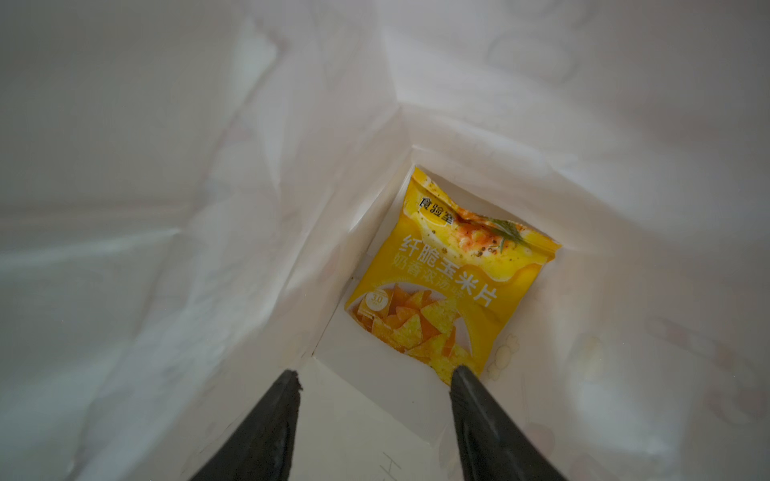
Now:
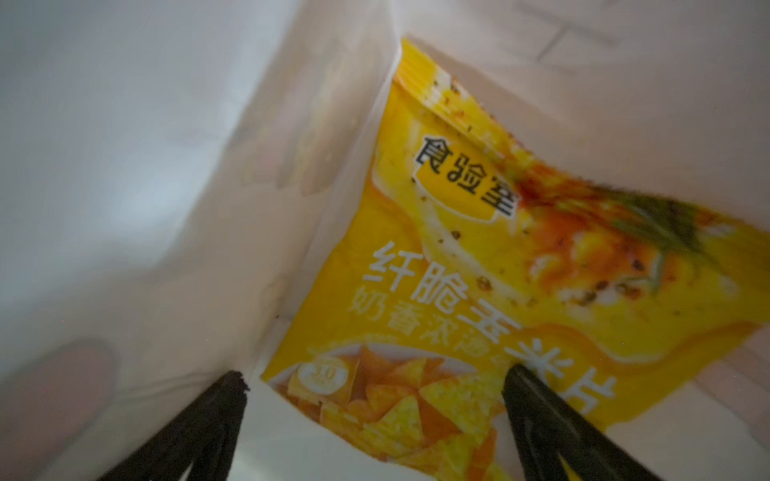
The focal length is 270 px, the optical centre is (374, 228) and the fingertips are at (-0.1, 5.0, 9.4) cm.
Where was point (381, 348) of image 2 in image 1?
[403, 285]
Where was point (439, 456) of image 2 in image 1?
[430, 347]
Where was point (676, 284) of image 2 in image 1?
[508, 248]
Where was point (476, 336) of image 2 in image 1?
[444, 278]
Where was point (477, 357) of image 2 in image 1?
[445, 290]
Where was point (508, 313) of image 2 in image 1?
[453, 262]
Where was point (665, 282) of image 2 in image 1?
[504, 248]
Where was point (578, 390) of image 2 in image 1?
[482, 294]
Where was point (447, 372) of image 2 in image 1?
[433, 299]
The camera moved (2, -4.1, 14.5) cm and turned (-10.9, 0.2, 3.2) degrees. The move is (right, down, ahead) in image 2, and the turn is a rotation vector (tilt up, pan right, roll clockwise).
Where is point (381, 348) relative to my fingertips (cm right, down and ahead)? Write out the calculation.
In image 1: (403, 285)
Lens distortion: small
Corrected for the turn = (403, 285) rotated by (10.9, -0.2, -3.2) degrees = (403, 231)
Parallax in y = 231 - 348 = -117 px
Pixels from centre = 231 - 228 = 3 px
Depth = (focal length · move down - pixels from centre · move ahead) / parallax = (270 · (-4.1) - 3 · 14.5) / (-117) = (-1107 - 43.5) / (-117) = -1150.5 / (-117) = 9.8 cm
Right of the camera ≈ 0.3 cm
Down from the camera ≈ 4.1 cm
Offset = (right, down, depth) - fingertips = (0.3, 4.1, 9.8) - (-0.1, 5.0, 9.4) = (0.4, -0.9, 0.4) cm
Would the fingertips close on that exact spot? maybe
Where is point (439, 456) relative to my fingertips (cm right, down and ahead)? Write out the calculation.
In image 1: (430, 347)
Lens distortion: small
Corrected for the turn = (430, 347) rotated by (10.9, -0.2, -3.2) degrees = (430, 287)
Parallax in y = 287 - 456 = -169 px
Pixels from centre = 287 - 228 = 59 px
Depth = (focal length · move down - pixels from centre · move ahead) / parallax = (270 · (-4.1) - 59 · 14.5) / (-169) = (-1107 - 855.5) / (-169) = -1962.5 / (-169) = 11.6 cm
Right of the camera ≈ 2.9 cm
Down from the camera ≈ 9.2 cm
Offset = (right, down, depth) - fingertips = (2.9, 9.2, 11.6) - (-0.1, 5.0, 9.4) = (3.0, 4.2, 2.2) cm
Would the fingertips close on that exact spot? no
